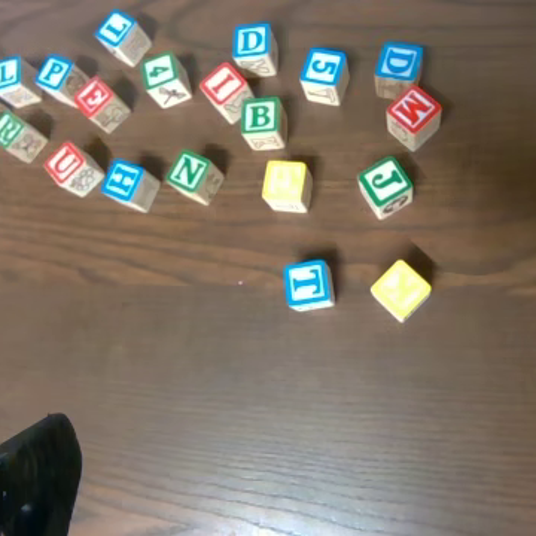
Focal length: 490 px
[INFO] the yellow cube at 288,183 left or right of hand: Left
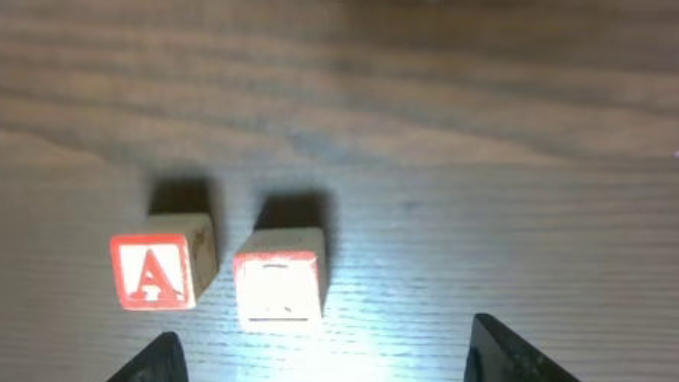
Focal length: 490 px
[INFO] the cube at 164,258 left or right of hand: Left
